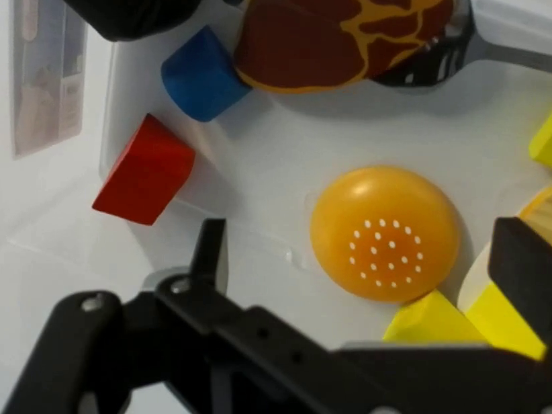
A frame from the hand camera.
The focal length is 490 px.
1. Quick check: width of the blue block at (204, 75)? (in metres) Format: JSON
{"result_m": 0.033}
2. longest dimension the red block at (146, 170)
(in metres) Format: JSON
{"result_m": 0.049}
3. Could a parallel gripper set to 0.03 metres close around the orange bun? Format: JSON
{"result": false}
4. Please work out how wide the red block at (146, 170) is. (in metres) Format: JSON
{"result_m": 0.034}
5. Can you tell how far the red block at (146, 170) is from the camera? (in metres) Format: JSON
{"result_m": 0.231}
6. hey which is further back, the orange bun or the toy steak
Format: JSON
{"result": "orange bun"}
